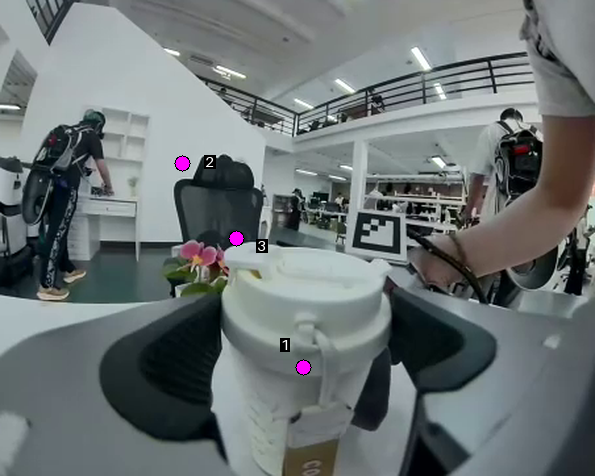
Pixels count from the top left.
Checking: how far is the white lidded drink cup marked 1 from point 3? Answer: roughly 3.5 ft
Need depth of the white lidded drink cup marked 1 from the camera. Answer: roughly 0.2 ft
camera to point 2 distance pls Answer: roughly 8.4 ft
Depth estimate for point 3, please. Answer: roughly 3.6 ft
